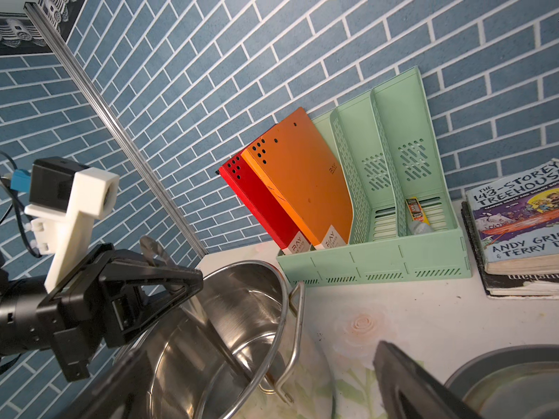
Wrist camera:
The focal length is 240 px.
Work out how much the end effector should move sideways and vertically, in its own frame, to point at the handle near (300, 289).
Move 0.050 m right and 0.105 m down.
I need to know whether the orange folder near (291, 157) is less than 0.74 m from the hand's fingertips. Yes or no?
Yes
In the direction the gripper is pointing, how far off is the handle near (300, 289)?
It's 0.153 m.
